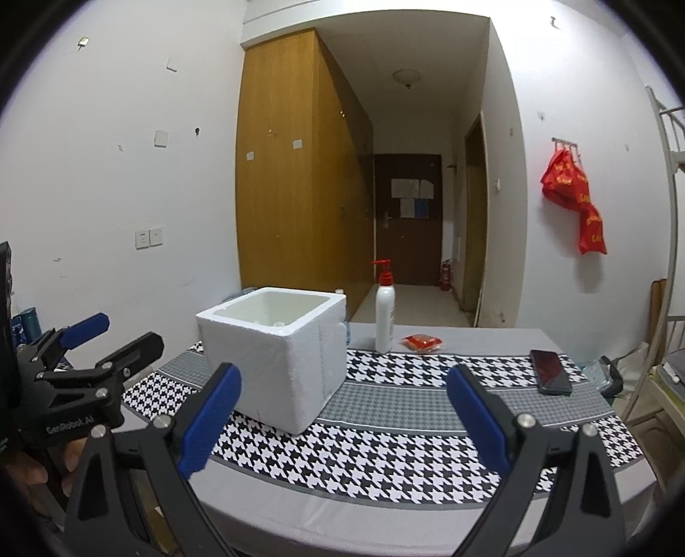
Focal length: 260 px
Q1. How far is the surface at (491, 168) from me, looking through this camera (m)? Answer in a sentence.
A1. From the lens, the surface at (491, 168) is about 1.684 m away.

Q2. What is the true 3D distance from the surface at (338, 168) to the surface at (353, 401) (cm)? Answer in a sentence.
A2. The 3D distance between the surface at (338, 168) and the surface at (353, 401) comes to 204.4 cm.

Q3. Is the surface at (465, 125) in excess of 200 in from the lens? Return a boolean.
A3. false

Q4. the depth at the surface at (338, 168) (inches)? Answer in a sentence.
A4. The range from the camera to the surface at (338, 168) is 80.7 in.

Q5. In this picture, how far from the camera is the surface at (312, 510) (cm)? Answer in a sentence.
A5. Relative to the camera, the surface at (312, 510) sits at a depth of 21.1 cm.

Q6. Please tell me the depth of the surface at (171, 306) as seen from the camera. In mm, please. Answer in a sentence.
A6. The distance from the camera to the surface at (171, 306) is 1204 mm.

